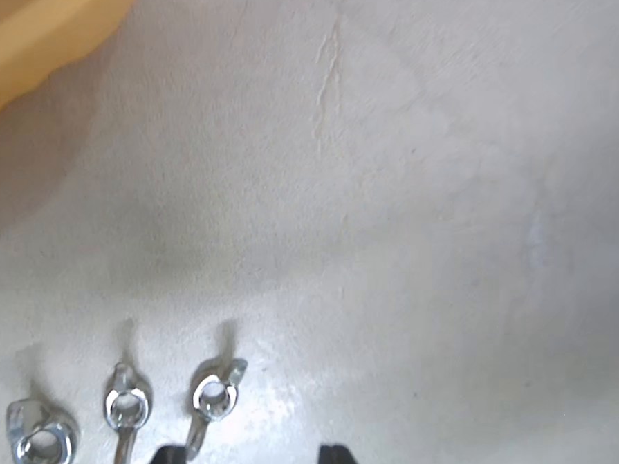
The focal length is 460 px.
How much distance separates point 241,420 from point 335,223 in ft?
0.24

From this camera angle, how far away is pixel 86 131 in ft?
0.46

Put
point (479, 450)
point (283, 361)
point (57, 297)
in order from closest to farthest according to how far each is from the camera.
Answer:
point (57, 297), point (283, 361), point (479, 450)

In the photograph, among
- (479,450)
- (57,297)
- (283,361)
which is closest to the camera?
(57,297)

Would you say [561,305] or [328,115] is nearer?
[328,115]

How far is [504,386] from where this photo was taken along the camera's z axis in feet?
0.62

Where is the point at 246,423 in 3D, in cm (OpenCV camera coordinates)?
(-2.3, 6.2, 16.4)

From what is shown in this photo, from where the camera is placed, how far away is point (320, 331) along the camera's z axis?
0.17 m

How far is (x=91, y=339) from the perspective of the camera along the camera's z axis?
0.486 feet

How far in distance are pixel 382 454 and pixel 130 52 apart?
158 millimetres

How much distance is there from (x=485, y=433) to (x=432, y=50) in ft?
0.44

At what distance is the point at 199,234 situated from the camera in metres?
0.15

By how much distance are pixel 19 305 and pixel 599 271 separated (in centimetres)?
21.0

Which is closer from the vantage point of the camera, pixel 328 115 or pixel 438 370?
pixel 328 115

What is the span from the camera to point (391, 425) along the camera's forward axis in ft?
0.58

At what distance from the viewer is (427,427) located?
182 millimetres

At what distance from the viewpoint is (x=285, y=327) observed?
0.16 meters

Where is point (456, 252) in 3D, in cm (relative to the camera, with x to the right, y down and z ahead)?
(5.2, 0.6, 17.8)

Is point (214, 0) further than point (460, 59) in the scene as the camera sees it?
No

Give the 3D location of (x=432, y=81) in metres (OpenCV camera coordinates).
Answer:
(0.042, -0.050, 0.168)

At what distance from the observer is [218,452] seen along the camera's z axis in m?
0.16

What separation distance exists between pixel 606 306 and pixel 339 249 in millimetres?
110
